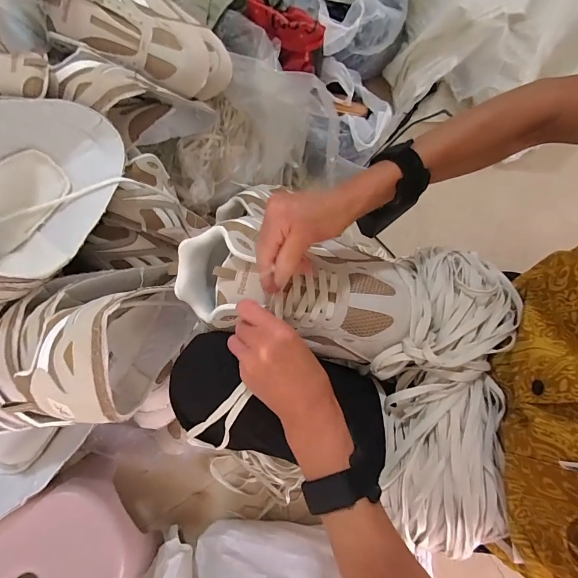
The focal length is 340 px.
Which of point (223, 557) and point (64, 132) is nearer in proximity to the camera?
point (64, 132)

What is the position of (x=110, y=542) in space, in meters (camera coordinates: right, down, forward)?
(-0.269, 0.383, 0.520)

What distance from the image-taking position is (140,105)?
21.25 inches

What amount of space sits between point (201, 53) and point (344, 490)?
594 mm

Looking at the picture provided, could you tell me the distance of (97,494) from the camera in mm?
530

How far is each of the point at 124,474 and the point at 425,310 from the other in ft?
2.081

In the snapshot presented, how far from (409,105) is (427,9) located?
21.8 cm

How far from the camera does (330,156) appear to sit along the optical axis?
65.6cm

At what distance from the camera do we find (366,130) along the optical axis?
0.727 meters

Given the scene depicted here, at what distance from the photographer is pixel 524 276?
38.7 centimetres

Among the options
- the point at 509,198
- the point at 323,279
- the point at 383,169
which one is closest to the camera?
the point at 383,169

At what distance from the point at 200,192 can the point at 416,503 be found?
1.845 ft

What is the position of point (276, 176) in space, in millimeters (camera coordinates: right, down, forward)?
(-24, -220, 670)

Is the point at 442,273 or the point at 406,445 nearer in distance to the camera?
the point at 406,445

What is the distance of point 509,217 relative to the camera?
0.861 m

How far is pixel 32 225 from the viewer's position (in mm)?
427

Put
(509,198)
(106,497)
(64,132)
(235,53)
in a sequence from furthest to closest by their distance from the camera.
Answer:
(509,198)
(235,53)
(106,497)
(64,132)

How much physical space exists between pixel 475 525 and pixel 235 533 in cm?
45.1

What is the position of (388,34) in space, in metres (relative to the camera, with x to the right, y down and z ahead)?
(0.207, -0.531, 0.717)

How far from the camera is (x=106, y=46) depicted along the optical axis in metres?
0.489

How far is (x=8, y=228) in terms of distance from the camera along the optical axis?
1.376 ft

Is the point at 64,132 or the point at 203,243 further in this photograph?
the point at 64,132

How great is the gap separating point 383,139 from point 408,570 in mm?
851
